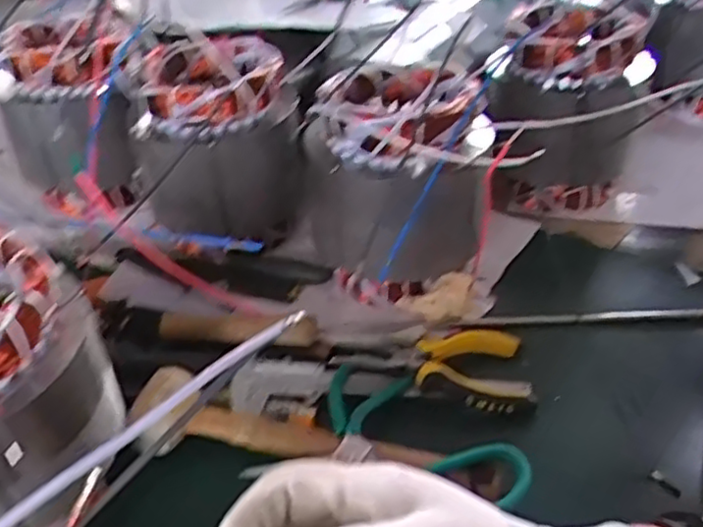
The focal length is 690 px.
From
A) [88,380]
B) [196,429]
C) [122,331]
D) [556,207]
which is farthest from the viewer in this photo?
[556,207]

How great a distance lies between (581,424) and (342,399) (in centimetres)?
18.8

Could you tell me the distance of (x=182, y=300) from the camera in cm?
63.6

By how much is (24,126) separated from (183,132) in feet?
0.698

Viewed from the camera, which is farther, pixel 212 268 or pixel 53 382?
pixel 212 268

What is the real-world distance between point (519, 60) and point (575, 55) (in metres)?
0.075

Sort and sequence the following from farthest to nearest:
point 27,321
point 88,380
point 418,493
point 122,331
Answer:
point 122,331 > point 88,380 > point 27,321 > point 418,493

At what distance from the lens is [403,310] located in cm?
61.4

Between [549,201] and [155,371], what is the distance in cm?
44.1

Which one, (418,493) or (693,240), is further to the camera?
(693,240)

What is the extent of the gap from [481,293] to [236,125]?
0.270 metres

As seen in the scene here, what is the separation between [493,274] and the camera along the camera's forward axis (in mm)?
747

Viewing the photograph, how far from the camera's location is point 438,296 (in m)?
0.570

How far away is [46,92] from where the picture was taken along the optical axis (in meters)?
0.688

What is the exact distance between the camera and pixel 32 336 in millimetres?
386

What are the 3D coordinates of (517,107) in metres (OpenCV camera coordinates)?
(0.185, -0.173, 0.770)

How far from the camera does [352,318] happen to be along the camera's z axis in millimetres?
632

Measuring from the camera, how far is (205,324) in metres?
0.578

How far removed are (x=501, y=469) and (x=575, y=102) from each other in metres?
0.368

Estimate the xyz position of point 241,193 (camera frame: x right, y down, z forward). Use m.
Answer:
(-0.105, -0.067, 0.661)

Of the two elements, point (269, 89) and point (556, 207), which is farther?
point (556, 207)

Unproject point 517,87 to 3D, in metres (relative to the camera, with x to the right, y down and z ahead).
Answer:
(0.175, -0.185, 0.730)

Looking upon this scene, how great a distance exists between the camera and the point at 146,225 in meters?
0.721
